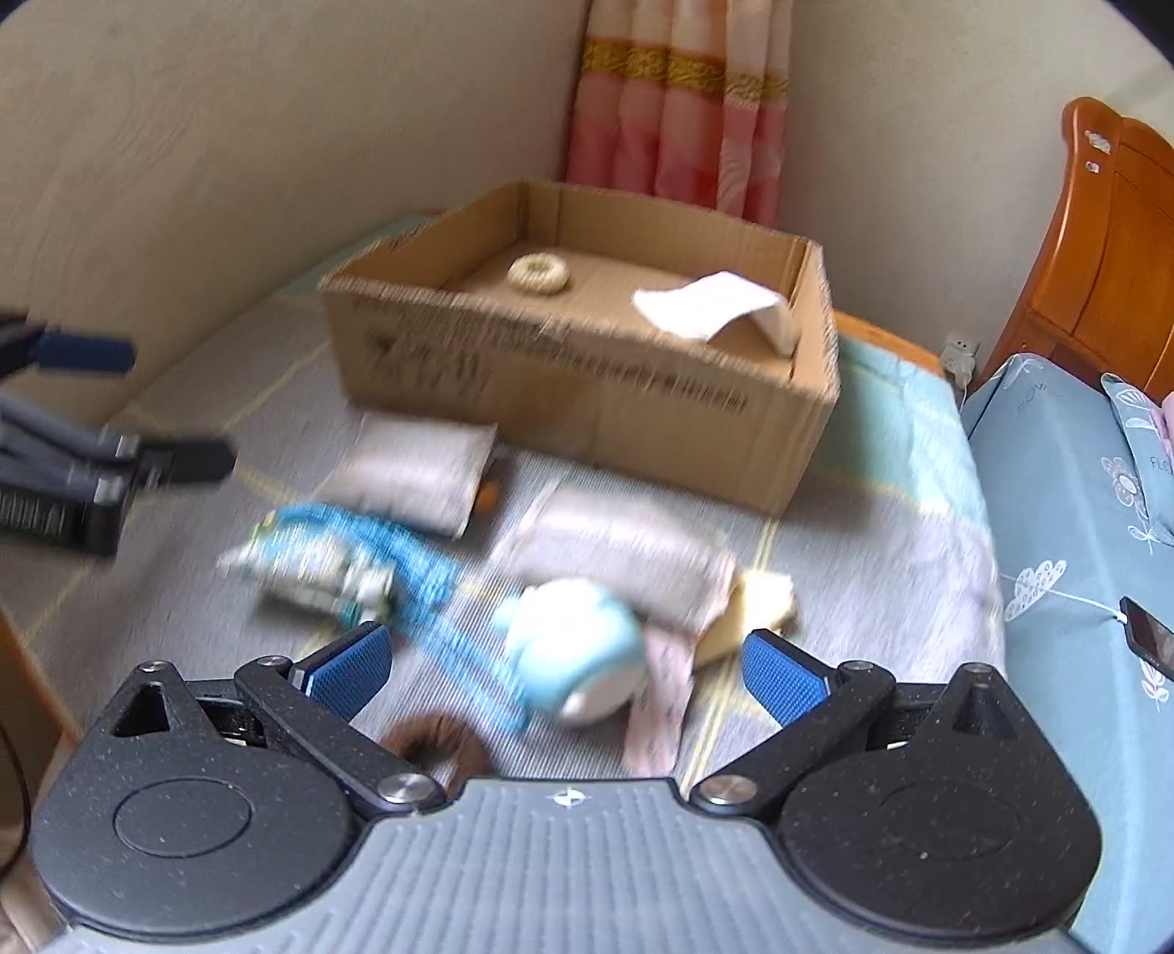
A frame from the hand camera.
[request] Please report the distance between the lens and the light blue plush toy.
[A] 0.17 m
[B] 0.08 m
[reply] A
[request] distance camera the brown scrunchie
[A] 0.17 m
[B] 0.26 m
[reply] A
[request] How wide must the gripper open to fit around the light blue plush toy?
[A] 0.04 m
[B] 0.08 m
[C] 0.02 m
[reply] A
